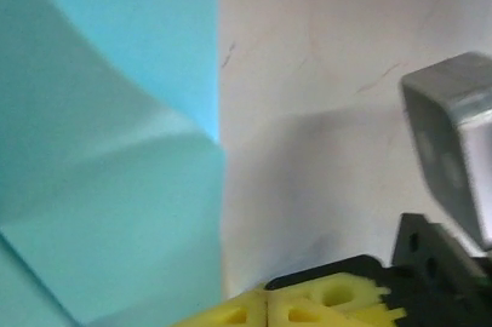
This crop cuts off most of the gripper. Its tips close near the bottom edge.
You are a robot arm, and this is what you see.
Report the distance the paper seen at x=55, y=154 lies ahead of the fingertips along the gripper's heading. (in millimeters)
17
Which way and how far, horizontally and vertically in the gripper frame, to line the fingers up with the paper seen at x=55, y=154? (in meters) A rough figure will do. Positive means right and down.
(-0.04, -0.03)
